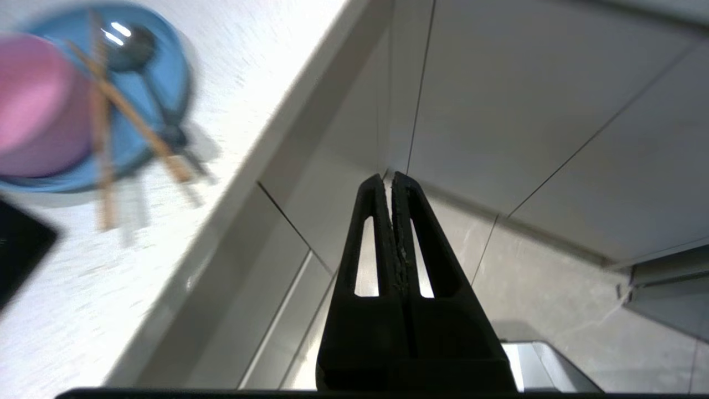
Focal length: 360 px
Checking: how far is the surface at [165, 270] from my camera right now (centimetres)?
29.6
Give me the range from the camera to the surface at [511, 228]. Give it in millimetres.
1102
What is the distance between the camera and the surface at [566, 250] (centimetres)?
106.6
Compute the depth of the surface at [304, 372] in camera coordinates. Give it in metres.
1.056
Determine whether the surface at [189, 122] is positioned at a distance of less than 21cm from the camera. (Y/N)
N
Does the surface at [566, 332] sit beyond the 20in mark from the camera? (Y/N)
Y
